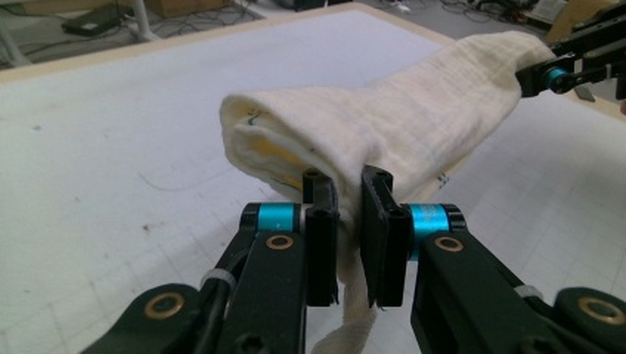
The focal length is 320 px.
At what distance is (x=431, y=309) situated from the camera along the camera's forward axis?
69 millimetres

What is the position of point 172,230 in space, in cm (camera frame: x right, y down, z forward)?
(-9.3, 3.5, 21.0)

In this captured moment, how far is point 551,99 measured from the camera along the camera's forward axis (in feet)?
1.35

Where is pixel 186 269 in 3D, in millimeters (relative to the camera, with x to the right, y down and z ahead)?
(-76, 56, 193)

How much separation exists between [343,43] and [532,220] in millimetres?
342

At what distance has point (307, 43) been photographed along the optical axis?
0.46 meters

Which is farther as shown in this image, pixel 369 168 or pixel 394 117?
pixel 394 117

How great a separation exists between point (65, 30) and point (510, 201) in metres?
2.36

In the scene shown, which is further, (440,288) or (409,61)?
(409,61)

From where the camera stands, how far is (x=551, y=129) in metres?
0.36

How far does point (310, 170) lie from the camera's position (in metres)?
0.11

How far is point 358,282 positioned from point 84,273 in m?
0.17

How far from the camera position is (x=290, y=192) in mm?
126

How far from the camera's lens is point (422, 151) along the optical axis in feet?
0.53

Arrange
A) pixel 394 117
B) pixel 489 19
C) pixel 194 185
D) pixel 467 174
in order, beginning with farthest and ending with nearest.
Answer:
pixel 489 19 > pixel 467 174 > pixel 194 185 > pixel 394 117

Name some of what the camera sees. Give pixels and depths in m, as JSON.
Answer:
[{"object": "cloth", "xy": [384, 126], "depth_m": 0.163}]

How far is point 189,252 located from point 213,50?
29.5cm

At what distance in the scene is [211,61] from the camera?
0.39m
